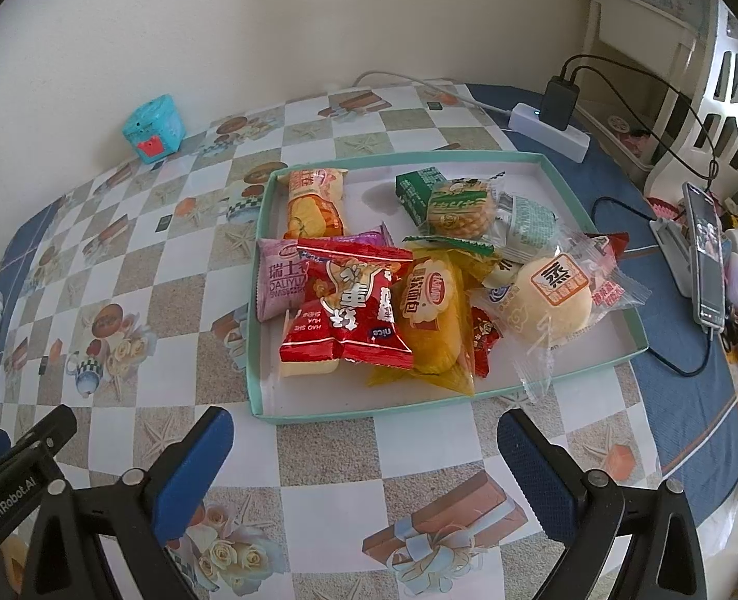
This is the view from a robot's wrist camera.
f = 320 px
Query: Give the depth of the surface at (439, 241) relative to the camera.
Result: Approx. 20.7 cm
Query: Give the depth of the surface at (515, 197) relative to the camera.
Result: Approx. 23.5 cm
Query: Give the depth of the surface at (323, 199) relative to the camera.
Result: Approx. 25.0 cm
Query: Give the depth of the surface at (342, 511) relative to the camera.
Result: Approx. 16.7 cm
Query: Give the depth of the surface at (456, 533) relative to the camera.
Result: Approx. 15.1 cm
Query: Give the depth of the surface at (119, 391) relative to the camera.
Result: Approx. 21.2 cm
